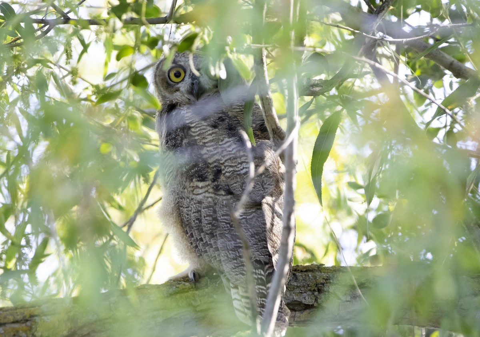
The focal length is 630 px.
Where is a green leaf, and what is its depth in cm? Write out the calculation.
Location: (323, 149)
Edges: (321, 204), (334, 112)
Size in the image = sqrt((334 - 321)^2 + (204 - 112)^2) = 93 px
Real size: about 12.5 cm
Distance = focal length * real size / size in the image = 630 * 12.5 / 93 = 84.7 cm
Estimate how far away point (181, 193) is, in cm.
105.2
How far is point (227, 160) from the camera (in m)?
1.027
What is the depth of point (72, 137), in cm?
80.5
